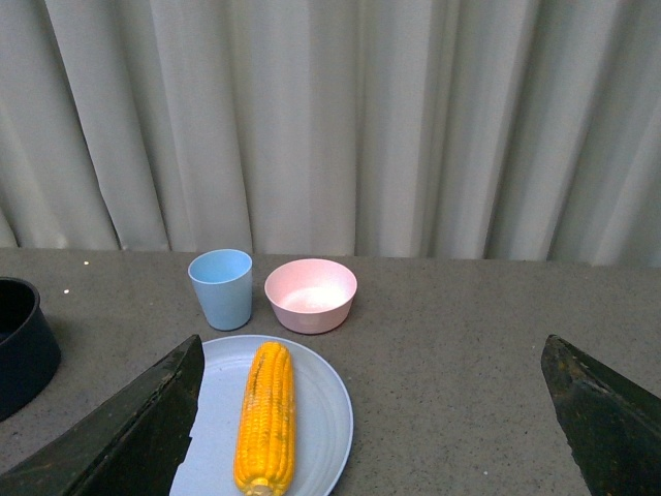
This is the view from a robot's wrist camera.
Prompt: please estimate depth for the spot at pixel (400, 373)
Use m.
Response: 0.466 m from the camera.

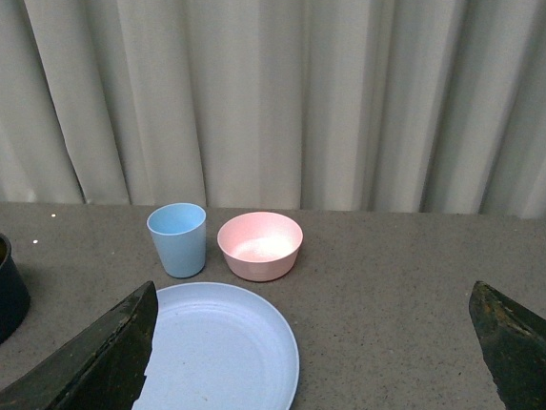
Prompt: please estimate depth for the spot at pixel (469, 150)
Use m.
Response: 0.632 m from the camera.

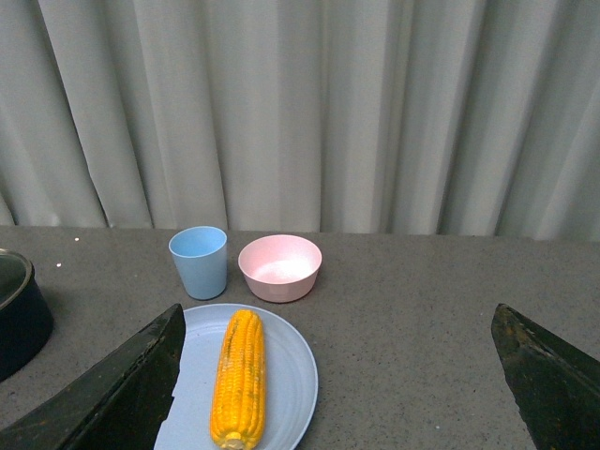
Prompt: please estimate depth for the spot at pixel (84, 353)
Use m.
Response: 0.451 m from the camera.

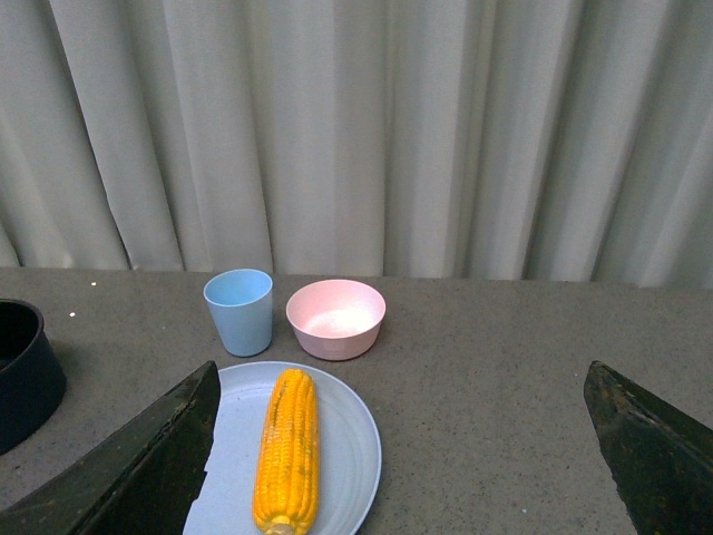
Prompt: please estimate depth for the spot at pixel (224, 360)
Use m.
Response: 0.528 m from the camera.

